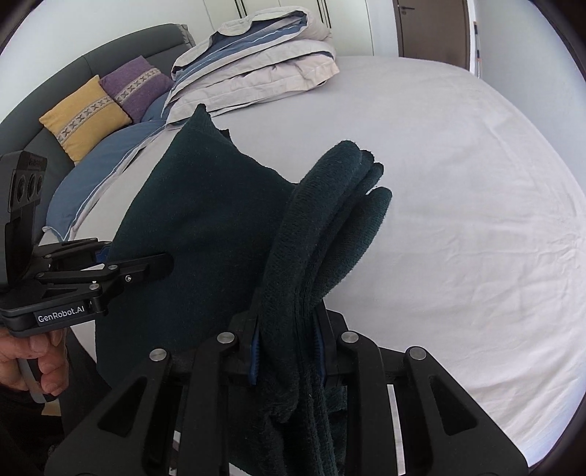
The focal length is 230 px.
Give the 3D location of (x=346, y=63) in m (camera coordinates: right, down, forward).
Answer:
(0.325, -0.895, 0.895)

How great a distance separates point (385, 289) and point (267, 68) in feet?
2.326

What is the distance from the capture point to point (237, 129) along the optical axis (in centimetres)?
56.5

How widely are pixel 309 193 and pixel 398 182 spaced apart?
302 mm

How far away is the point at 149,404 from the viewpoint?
41 millimetres

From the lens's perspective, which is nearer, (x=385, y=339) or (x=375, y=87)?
(x=385, y=339)

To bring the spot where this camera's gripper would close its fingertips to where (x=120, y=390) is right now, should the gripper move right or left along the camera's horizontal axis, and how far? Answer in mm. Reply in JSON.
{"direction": "left", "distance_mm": 51}

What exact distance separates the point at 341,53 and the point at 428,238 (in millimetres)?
2275

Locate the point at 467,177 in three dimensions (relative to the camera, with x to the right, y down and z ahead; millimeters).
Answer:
(332, -104, 300)

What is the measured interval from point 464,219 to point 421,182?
98 millimetres

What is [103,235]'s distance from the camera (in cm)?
43.1

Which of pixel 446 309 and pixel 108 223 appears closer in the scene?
pixel 446 309

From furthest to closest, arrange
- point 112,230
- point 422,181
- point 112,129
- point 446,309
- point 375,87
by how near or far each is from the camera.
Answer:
1. point 112,129
2. point 375,87
3. point 112,230
4. point 422,181
5. point 446,309

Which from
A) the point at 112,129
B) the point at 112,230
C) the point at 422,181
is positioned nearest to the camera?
the point at 422,181

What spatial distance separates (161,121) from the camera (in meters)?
0.782

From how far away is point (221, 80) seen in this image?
0.627 meters

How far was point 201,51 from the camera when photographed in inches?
25.53

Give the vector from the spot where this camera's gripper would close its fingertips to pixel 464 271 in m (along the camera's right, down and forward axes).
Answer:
(0.224, 0.009, 0.085)

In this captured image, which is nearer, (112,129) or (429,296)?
(429,296)

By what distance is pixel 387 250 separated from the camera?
260mm

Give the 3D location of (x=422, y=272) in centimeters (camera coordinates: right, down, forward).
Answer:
(16.4, 4.5, 23.0)

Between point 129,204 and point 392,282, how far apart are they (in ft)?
1.941

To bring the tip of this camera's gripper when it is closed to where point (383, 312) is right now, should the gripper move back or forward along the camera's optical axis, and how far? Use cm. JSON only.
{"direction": "forward", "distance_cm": 8.6}

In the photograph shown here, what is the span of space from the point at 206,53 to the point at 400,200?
0.894 meters

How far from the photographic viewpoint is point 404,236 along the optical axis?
0.875 feet

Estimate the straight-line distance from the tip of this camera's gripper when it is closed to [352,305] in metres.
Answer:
0.130

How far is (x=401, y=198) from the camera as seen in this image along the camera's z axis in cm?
30.5
